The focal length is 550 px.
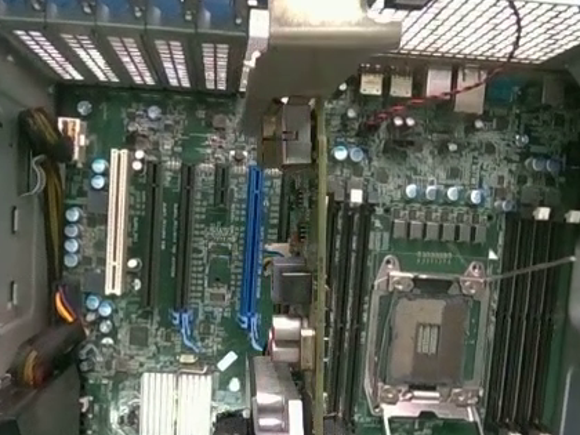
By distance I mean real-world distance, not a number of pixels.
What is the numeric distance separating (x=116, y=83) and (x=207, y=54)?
0.087 meters

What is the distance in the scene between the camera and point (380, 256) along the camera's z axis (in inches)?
13.58

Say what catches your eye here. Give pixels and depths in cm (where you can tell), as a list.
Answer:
- gpu [318, 276]
- CPU socket [426, 345]: 34.7 cm

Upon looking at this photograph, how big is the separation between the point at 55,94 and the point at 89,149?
0.037 metres

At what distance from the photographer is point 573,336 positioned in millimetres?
356

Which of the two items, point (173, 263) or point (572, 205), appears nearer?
point (173, 263)

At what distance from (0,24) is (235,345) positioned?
21.2 cm

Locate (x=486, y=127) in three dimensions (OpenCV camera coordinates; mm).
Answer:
(121, -55, 355)

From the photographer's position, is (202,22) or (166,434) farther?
(166,434)

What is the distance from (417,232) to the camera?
0.343m

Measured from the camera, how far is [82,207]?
32.2cm

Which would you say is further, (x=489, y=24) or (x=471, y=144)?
(x=471, y=144)

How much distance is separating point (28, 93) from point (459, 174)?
254 mm

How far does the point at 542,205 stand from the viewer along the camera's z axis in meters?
0.356

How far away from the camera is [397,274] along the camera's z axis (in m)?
0.342

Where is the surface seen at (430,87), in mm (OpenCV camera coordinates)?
(78, -72, 321)

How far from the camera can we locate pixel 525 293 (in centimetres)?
35.5

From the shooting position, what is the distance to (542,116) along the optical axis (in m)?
0.360
